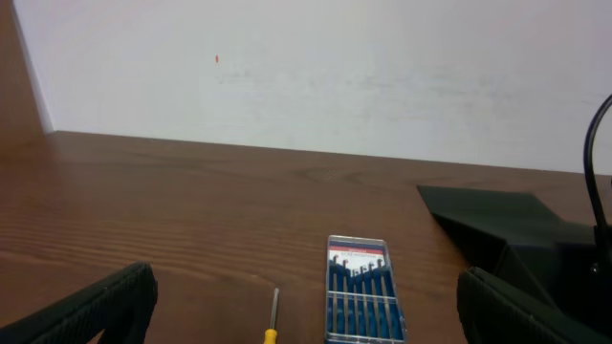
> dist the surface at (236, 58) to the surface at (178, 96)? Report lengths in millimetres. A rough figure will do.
142 millimetres
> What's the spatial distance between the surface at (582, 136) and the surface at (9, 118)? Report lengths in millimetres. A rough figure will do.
1057 millimetres
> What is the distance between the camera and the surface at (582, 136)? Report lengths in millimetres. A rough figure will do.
569 millimetres
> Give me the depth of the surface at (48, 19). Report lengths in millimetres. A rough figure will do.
560 millimetres
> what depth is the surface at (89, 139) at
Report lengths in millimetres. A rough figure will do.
631 millimetres
